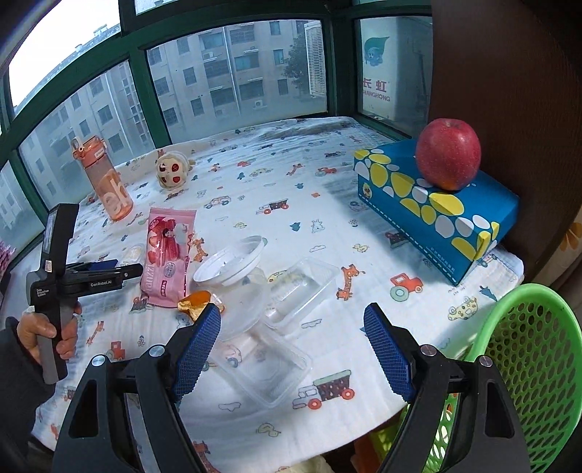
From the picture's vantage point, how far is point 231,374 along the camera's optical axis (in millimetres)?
190

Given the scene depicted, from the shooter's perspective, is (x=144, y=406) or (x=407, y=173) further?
(x=407, y=173)

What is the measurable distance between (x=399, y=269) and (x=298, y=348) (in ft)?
0.490

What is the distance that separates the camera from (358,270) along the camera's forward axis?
0.259 m

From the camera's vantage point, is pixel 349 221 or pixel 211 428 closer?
pixel 211 428

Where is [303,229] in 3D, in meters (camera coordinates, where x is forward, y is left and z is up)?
(0.321, -0.019, 0.026)

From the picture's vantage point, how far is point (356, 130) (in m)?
0.593

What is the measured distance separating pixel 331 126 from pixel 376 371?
0.651 meters

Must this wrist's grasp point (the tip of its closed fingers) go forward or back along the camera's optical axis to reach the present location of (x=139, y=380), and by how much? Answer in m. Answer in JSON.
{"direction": "back", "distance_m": 0.076}

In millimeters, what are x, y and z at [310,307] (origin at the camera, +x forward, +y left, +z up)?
(234, -22, -64)

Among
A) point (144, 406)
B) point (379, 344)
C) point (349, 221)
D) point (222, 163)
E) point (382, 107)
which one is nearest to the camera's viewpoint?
point (144, 406)

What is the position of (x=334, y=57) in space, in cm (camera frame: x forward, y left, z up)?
(52.7, -14.6, 62.8)

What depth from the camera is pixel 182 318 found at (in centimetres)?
24.1

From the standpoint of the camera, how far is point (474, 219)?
17.0 centimetres

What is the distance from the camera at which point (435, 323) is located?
19.1 cm

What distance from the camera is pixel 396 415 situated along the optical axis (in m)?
0.142

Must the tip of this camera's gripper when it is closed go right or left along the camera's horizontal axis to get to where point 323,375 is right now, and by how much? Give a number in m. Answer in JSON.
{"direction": "right", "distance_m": 0.030}

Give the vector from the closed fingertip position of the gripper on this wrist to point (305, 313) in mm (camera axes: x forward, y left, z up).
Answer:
(100, -15, -33)

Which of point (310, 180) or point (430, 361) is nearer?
point (430, 361)

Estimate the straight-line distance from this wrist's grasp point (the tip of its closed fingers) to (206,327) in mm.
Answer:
53

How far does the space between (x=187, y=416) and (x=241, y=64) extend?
0.801 meters

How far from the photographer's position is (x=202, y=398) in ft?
0.562

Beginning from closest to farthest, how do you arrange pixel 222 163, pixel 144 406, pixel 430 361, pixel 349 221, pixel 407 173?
pixel 144 406, pixel 430 361, pixel 407 173, pixel 349 221, pixel 222 163

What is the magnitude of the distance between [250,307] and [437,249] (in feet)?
0.732

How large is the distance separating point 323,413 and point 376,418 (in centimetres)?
4.7

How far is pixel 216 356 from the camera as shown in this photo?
0.205m

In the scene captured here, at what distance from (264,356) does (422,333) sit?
161 millimetres
